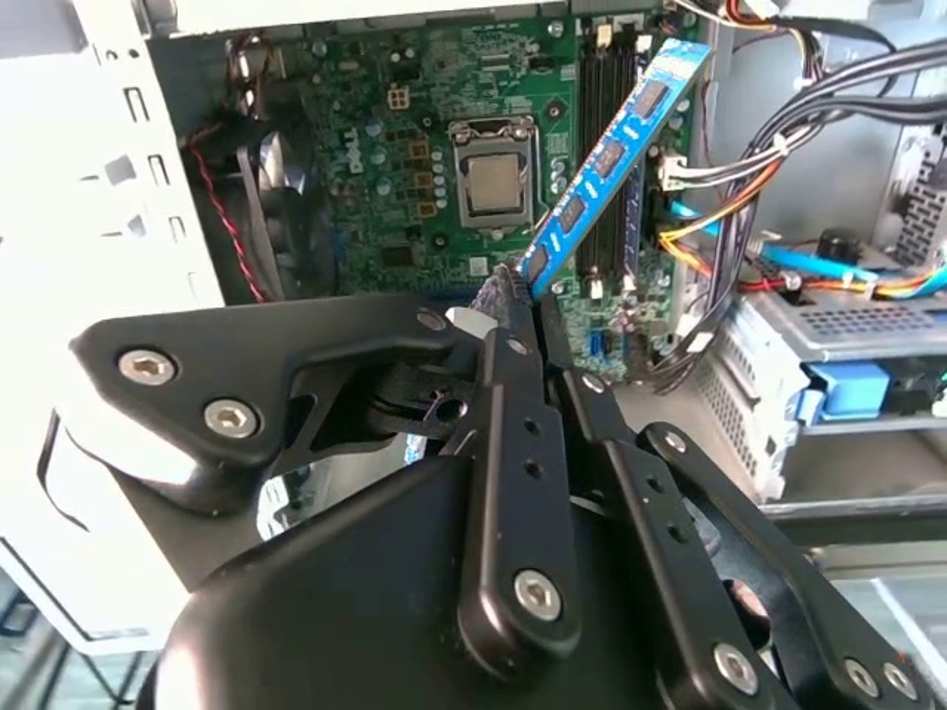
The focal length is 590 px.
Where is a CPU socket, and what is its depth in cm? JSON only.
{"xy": [494, 148], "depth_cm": 34.4}
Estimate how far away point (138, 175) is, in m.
0.205
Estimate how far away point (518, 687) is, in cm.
6.3
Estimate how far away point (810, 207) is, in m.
0.385
